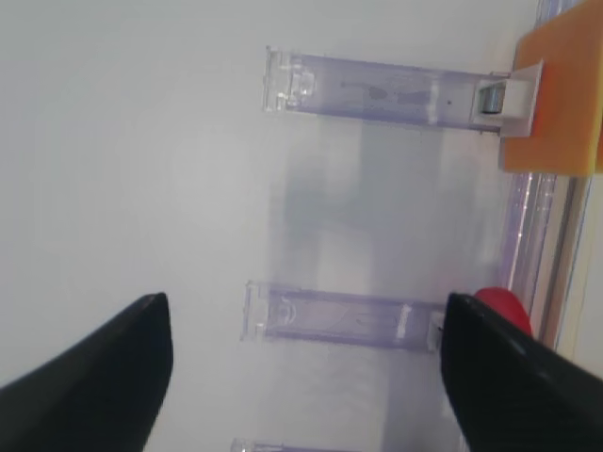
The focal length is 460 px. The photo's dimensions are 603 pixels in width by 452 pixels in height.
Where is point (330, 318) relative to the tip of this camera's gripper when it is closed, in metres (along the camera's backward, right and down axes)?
(-0.197, 0.018, 0.050)

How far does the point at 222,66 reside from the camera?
0.297m

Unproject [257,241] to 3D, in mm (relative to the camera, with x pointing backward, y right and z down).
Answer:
(-311, -30, 25)

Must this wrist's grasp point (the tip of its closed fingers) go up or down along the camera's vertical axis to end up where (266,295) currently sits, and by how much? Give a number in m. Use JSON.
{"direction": "down", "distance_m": 0.034}

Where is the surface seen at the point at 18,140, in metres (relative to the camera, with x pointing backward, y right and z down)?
(-0.304, -0.185, -0.042)

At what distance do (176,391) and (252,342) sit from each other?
0.064 meters

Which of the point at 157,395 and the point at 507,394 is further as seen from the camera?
the point at 157,395

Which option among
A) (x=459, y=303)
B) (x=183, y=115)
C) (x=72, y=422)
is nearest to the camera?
(x=72, y=422)

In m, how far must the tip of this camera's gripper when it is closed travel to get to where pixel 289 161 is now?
0.192

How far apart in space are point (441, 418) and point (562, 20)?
0.264 meters

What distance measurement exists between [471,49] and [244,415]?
0.290 m

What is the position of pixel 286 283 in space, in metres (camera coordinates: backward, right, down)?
(-0.315, -0.011, 0.054)

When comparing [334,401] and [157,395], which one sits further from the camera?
[334,401]

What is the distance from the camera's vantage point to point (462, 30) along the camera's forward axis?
0.960ft

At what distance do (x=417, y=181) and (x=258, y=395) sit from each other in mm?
185

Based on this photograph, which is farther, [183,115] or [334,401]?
[334,401]

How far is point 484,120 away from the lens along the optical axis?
29.9 centimetres

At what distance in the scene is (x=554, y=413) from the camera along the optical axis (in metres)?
0.072

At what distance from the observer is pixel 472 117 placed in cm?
30.0

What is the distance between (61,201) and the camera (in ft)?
1.012

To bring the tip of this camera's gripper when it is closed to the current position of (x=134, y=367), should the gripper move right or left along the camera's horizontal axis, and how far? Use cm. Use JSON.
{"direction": "left", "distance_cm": 3.7}

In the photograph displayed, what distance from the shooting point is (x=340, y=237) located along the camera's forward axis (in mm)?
311

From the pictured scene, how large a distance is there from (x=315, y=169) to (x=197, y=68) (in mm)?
100

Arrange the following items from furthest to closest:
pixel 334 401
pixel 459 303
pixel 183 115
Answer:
pixel 334 401 → pixel 183 115 → pixel 459 303

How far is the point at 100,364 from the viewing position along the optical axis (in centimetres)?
8.6

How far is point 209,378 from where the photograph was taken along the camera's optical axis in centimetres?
32.4
